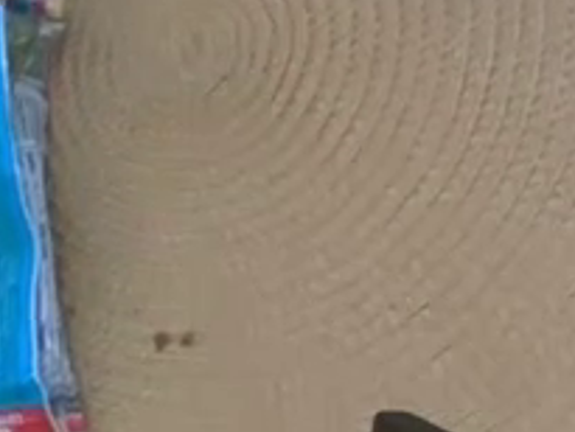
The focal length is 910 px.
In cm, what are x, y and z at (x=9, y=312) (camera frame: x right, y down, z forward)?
(-7.3, 2.5, 23.3)

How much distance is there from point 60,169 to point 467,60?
11.1 cm

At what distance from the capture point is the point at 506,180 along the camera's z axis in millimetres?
225

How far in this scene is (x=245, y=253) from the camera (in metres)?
0.24

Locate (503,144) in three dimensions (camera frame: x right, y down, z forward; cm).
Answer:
(4.8, -1.6, 22.7)

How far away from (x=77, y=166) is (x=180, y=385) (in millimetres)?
70

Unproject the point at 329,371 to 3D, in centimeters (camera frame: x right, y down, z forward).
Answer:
(0.9, 3.8, 22.6)

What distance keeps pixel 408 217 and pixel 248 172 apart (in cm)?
4.2

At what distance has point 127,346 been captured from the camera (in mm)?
241

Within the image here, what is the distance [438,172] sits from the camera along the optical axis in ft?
0.75

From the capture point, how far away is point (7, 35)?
0.24m

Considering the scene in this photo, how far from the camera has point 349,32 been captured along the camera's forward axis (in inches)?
9.56

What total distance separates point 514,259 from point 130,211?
9.8cm

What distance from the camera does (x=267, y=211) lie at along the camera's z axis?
23.9cm

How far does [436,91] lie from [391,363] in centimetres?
6.6

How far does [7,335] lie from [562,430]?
5.30 inches

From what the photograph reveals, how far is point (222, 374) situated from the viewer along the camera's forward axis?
9.15 inches

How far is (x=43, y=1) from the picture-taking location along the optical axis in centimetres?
25.5
